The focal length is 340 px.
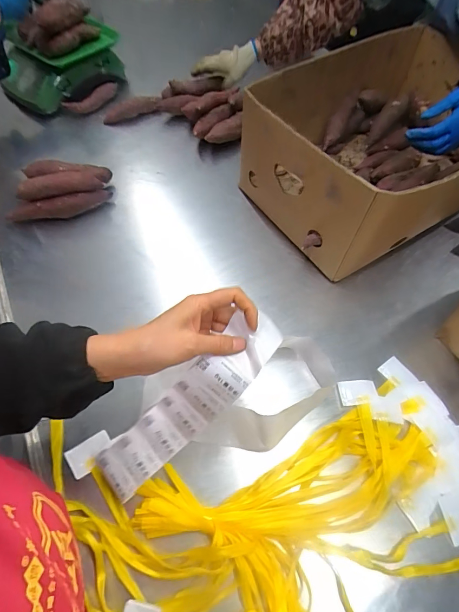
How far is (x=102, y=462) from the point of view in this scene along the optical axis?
17.42 inches

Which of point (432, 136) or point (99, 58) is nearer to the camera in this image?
point (432, 136)

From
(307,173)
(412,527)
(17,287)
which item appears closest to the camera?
(412,527)

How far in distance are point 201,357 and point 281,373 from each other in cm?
22.7

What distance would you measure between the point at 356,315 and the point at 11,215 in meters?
0.714

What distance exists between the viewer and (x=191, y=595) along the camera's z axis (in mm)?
406

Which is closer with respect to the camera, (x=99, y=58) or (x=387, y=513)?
(x=387, y=513)

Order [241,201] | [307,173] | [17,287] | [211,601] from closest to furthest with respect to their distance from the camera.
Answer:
[211,601]
[307,173]
[17,287]
[241,201]

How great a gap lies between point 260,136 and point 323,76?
23.5cm

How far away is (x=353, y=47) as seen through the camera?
71.1 cm

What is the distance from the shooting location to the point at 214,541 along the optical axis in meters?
0.428

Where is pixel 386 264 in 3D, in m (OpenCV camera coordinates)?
(0.312, -0.083, 0.684)

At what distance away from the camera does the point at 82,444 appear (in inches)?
19.61

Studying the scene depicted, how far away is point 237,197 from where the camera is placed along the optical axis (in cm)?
76.7

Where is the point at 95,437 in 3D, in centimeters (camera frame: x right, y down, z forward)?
(-19.7, 19.3, 50.3)

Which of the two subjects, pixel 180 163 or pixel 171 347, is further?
pixel 180 163

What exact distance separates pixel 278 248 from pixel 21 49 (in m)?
0.808

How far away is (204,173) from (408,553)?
790 mm

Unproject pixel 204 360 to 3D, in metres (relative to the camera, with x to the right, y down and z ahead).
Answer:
(-0.027, 0.059, 0.374)

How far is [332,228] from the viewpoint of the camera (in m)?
0.588

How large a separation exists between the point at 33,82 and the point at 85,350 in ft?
2.933

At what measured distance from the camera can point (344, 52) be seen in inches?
27.79

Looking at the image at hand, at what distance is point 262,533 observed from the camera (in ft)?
1.422
